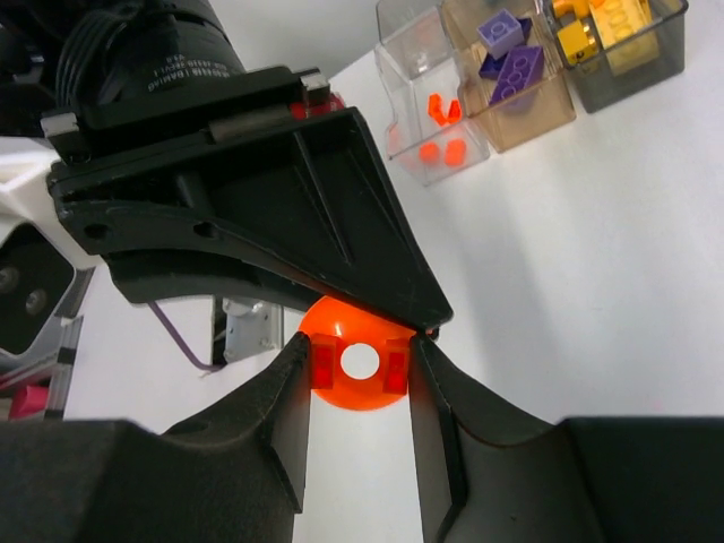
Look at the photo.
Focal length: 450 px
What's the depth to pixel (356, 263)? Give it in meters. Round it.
0.15 metres

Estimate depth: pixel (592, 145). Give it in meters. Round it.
0.37 metres

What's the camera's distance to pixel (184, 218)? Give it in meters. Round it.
0.14 metres

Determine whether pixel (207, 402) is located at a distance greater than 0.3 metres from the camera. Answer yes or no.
yes

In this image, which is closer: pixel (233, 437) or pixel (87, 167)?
pixel (233, 437)

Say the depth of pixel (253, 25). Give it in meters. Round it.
0.64 metres

